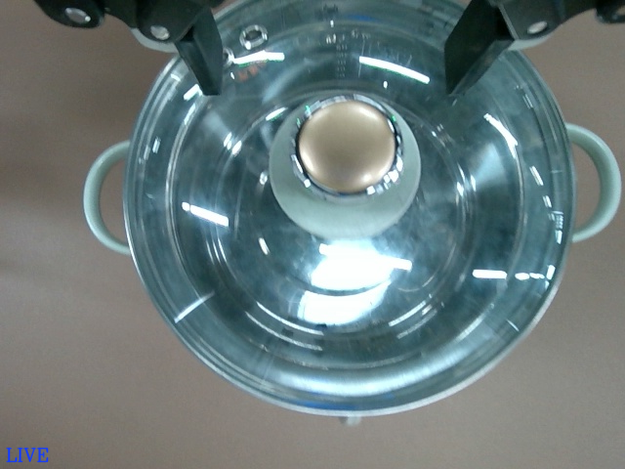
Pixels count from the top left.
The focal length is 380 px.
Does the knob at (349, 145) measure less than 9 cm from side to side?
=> Yes.
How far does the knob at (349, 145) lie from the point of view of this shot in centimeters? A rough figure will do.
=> 15
